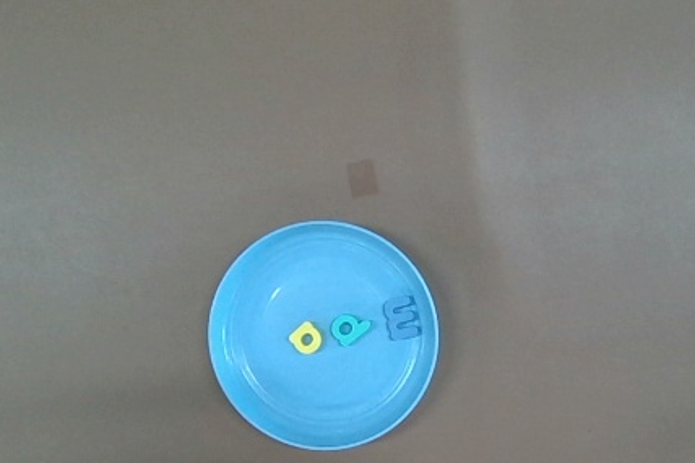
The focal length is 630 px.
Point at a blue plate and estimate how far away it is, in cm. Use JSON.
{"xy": [323, 379], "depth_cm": 56.2}
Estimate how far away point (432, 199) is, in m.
0.55
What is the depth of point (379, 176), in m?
0.55
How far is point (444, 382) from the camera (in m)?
0.56
